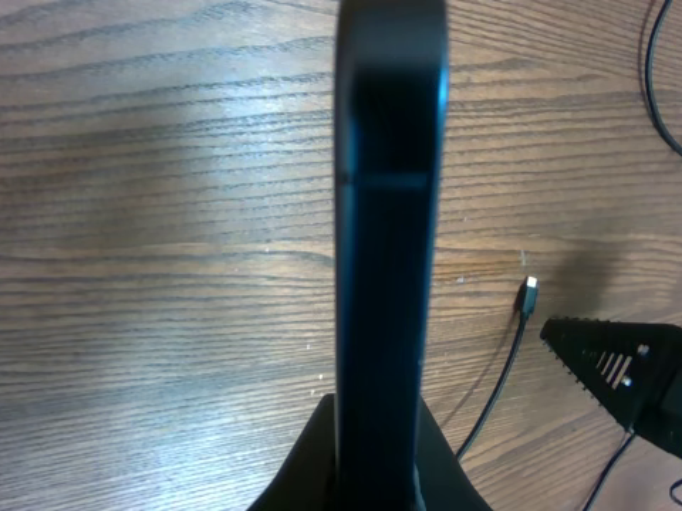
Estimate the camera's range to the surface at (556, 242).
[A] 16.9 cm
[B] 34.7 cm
B
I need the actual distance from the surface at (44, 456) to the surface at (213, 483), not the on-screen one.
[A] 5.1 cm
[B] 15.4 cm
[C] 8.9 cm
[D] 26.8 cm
C
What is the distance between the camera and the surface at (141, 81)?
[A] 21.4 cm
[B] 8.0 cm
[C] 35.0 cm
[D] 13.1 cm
A
